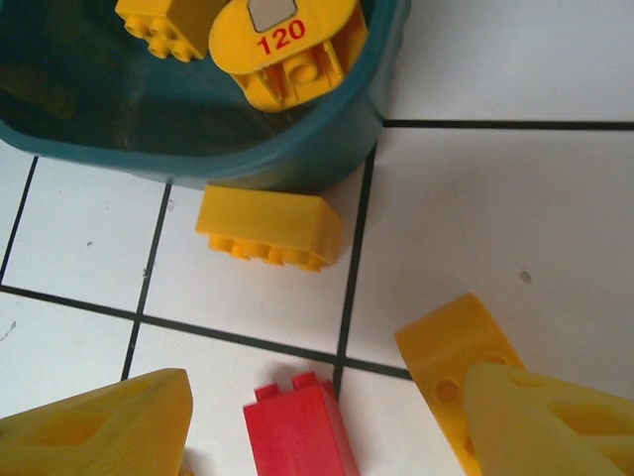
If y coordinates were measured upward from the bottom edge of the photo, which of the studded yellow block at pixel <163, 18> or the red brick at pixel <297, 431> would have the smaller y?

the red brick

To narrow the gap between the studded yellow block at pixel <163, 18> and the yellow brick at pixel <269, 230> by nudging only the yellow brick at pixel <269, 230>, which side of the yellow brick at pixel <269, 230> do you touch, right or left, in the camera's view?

right

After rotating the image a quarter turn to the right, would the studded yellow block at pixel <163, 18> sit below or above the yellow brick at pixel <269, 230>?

above

